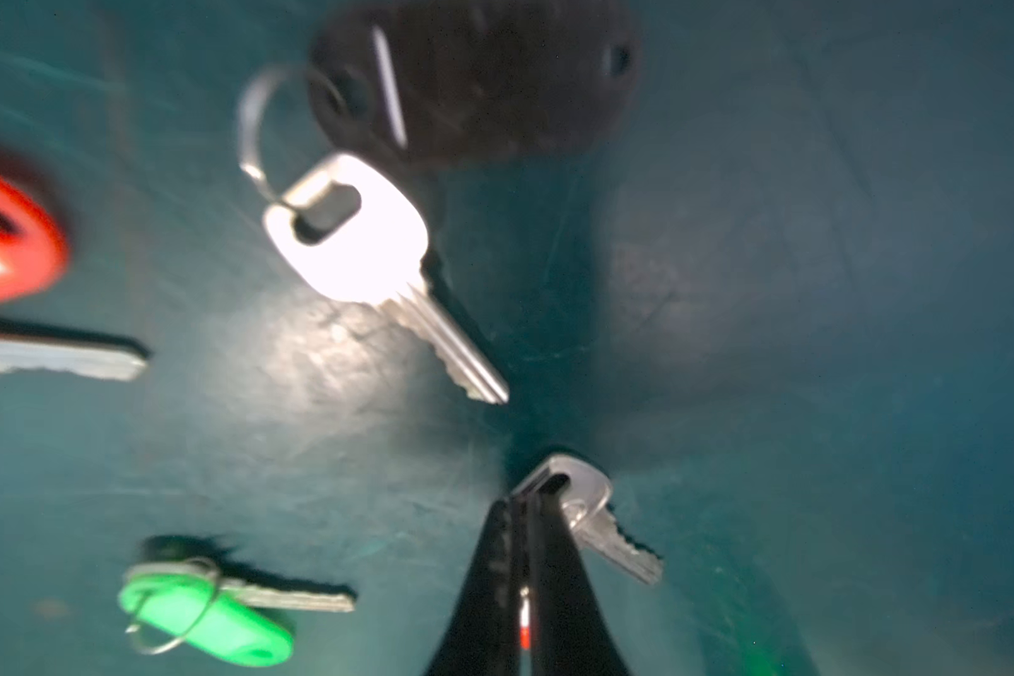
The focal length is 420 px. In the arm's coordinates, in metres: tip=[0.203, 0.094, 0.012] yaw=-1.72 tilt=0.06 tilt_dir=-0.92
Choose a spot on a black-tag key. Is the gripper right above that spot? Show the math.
Black-tag key: at (361, 242)
Where the gripper would land: (507, 510)
Gap right in the image: about -0.027 m
Gap up in the image: about 0.063 m
Image right, in the arm's axes = (cos(yaw), sin(yaw)) = (cos(-1.72), sin(-1.72)) = (-0.149, -0.989)
Image up, in the arm's axes = (-sin(yaw), cos(yaw)) = (0.989, -0.149)
Move = gap right * image right + gap up * image up = -0.027 * (-0.149, -0.989) + 0.063 * (0.989, -0.149) = (0.066, 0.017) m
Goal = tip + move = (0.203, 0.094) + (0.066, 0.017) = (0.269, 0.111) m
Length of the move = sqrt(0.066^2 + 0.017^2) = 0.068 m
Lined up (within 0.02 m)? 0.068 >= 0.02, so no
